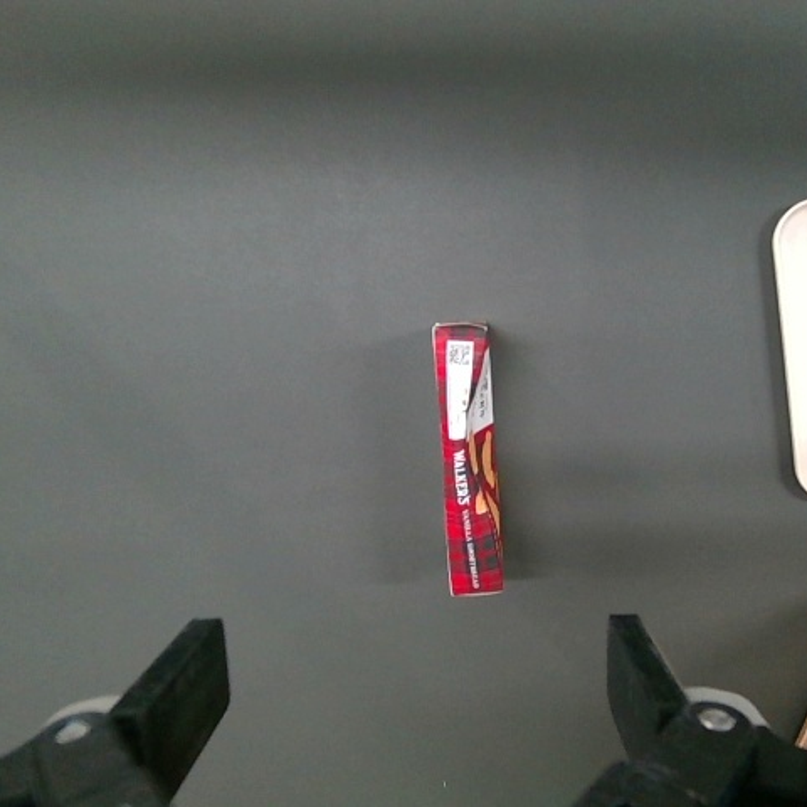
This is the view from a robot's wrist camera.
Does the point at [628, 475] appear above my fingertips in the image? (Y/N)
Y.
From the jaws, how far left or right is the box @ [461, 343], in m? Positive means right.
0.015
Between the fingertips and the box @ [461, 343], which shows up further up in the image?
The box @ [461, 343].
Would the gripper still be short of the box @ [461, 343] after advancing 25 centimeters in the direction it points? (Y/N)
Y.
